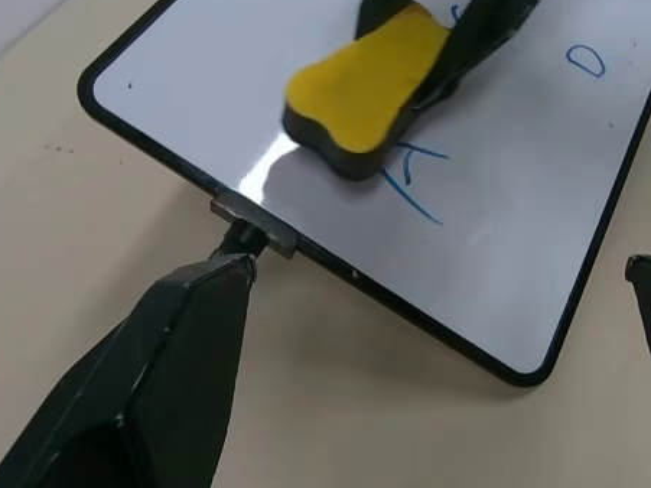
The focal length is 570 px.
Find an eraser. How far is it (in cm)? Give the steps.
Pixel: (364, 91)
Edges: (317, 151), (406, 7)
Size in pixels = √((406 - 317)² + (151 - 7)²) = 169 px
Real size ≈ 5.8 cm
Distance = focal length · real size / size in pixels = 570 · 5.8 / 169 = 19.6 cm
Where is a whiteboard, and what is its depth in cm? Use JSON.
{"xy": [540, 165], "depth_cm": 22.0}
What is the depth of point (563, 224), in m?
0.214
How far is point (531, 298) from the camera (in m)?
0.199
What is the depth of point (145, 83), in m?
0.177
